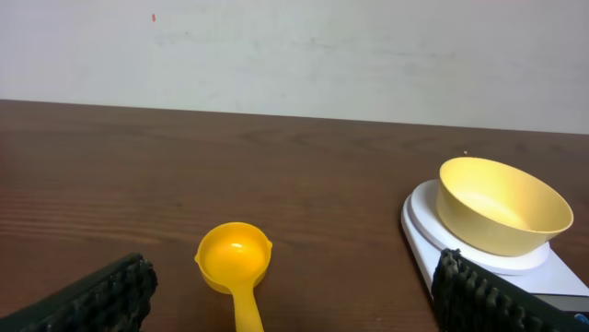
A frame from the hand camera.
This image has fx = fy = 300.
distance from fingertips to the white scale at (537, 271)	307 mm
fingers to the bright yellow scoop at (232, 257) forward along the gripper's axis	150 mm
fingertip-to-pale yellow bowl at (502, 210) distance	335 mm
TCP lateral offset to the bright yellow scoop at (232, 257)	62 mm to the left
